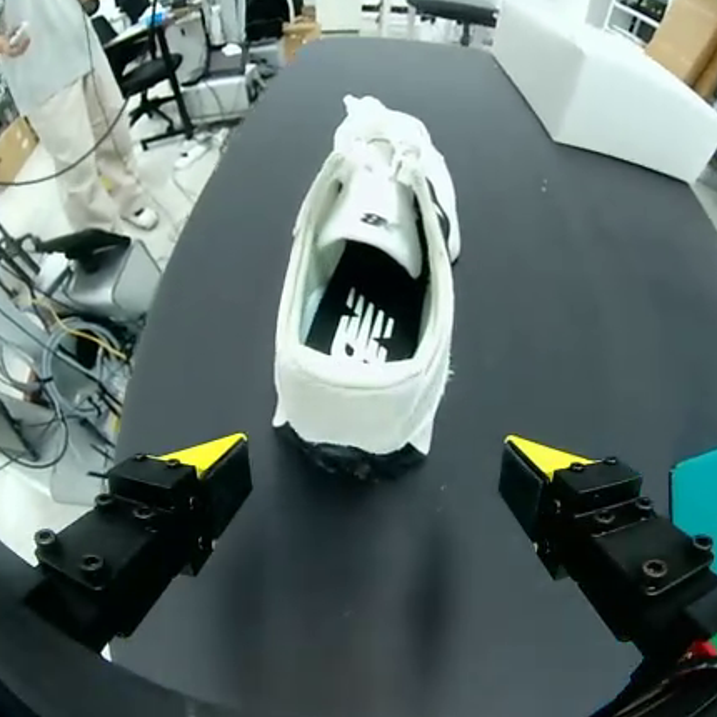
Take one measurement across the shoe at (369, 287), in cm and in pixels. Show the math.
Actual size ≈ 7.9 cm
Edge pixels: (284, 281), (453, 294)
Size in the image = sqrt((453 - 284)^2 + (294 - 281)^2) = 169 px
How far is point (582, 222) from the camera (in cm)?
30.6
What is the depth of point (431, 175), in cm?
23.7
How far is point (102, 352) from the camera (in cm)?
81.5
